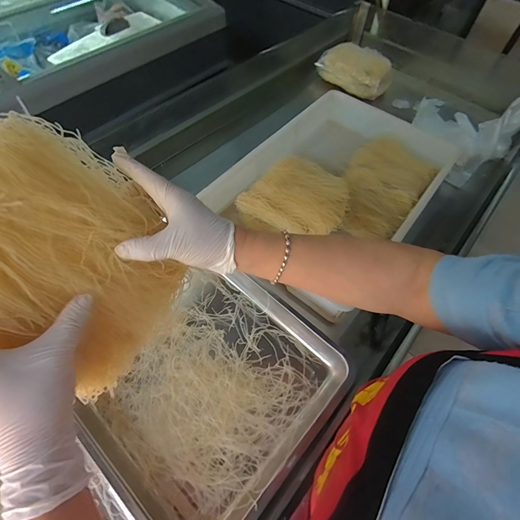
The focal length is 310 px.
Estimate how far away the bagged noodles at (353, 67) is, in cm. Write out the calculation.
Opposite edges: (324, 52), (389, 86)
Actual size: about 25.2 cm
Apparent size = sqrt((389 - 324)^2 + (86 - 52)^2) = 73 px
Distance from the camera = focal length * actual size / apparent size = 310 * 25.2 / 73 = 107.0 cm
